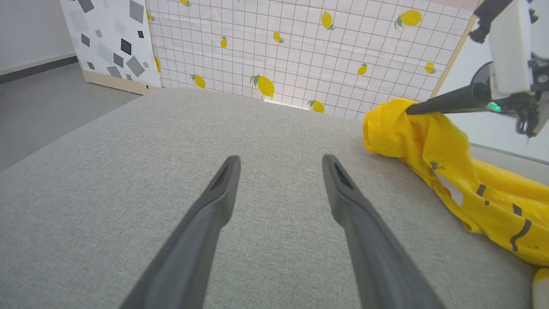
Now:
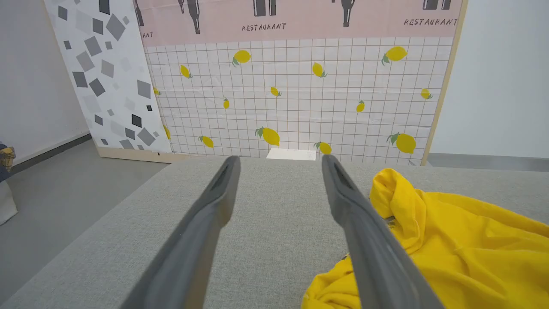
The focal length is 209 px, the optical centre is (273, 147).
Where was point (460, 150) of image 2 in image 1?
hidden
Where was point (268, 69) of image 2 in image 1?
[274, 10]
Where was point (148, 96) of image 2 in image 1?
[140, 20]
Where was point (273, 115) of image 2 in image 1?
[272, 64]
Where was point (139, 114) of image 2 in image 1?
[129, 39]
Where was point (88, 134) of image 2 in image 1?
[74, 57]
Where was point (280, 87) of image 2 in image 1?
[283, 33]
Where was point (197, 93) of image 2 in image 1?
[194, 25]
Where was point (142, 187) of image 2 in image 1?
[125, 105]
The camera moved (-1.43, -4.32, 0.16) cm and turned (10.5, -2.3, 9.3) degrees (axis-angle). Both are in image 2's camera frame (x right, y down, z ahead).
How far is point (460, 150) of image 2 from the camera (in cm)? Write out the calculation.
Match in image 1: hidden, so can't triangulate
Depth ~ 99.6 cm
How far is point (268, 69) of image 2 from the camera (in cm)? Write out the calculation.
Match in image 1: (274, 10)
Lens distortion: small
With the camera's turn undone = (274, 10) rotated by (-10.5, 2.3, -9.3) degrees = (265, 60)
Shift in y = 60 - 69 = -9 px, too small to triangulate
Depth ~ 85.9 cm
